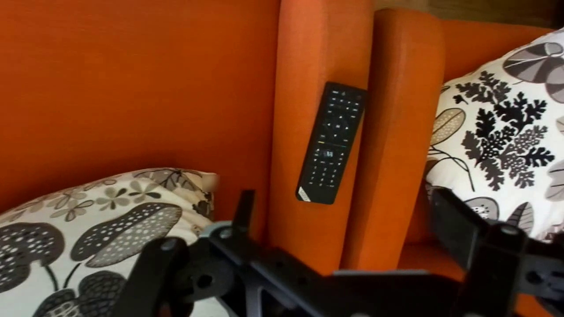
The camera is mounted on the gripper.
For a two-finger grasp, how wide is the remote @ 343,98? 5.6 cm
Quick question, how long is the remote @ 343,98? 16.0 cm
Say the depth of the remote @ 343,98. 40.2 cm
